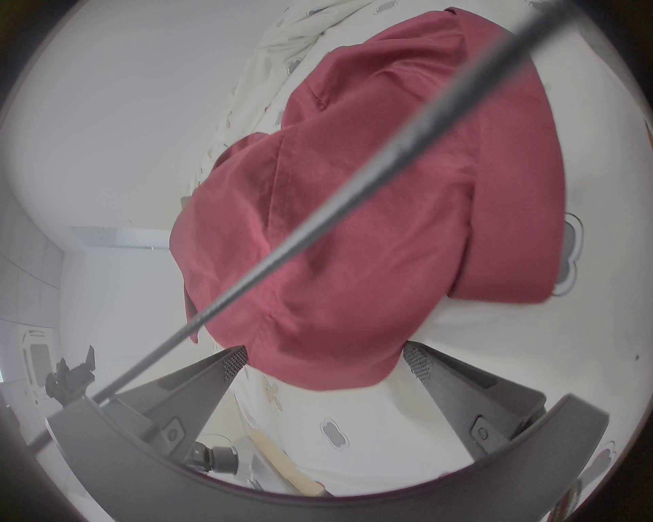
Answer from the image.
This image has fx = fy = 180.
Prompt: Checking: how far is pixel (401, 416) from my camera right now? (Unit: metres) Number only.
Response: 0.100

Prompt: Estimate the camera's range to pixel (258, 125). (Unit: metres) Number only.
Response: 0.399

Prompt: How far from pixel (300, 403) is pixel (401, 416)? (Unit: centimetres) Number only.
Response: 16.0

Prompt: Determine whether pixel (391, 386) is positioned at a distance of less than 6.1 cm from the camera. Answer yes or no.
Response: No

